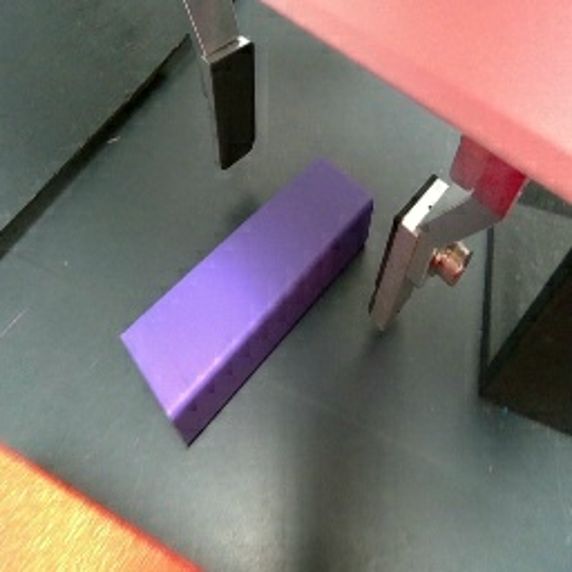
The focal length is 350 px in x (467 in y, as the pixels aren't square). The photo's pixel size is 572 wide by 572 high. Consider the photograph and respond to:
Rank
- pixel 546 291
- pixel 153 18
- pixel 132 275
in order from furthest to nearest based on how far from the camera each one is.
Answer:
pixel 153 18, pixel 132 275, pixel 546 291

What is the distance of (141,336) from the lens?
4.63 inches

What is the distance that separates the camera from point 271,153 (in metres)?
0.193

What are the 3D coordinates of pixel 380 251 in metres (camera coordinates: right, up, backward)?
(0.046, 0.013, -0.158)

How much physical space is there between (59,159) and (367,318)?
0.166 m

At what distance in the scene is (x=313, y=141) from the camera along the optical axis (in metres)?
0.196

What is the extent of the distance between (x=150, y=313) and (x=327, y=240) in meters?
0.068

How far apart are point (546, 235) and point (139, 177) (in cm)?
19.6

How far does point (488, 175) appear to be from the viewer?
0.107 metres

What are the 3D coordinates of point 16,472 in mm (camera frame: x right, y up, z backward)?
(-52, -27, -69)

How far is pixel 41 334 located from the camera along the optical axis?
0.472 feet

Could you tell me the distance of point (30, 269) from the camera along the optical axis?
16.0 cm

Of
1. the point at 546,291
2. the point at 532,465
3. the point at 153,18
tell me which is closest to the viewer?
the point at 546,291

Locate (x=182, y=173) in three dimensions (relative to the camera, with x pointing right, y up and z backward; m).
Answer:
(-0.052, 0.047, -0.188)

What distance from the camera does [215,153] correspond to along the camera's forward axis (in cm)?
20.6

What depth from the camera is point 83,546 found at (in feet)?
0.205

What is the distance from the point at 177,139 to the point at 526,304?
0.182 m

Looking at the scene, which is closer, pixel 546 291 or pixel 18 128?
pixel 546 291

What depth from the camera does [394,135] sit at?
0.197 meters

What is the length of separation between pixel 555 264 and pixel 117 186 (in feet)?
0.678

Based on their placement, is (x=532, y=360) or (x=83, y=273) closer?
(x=532, y=360)

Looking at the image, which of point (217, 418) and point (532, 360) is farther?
point (217, 418)

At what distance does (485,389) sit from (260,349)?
0.262 ft
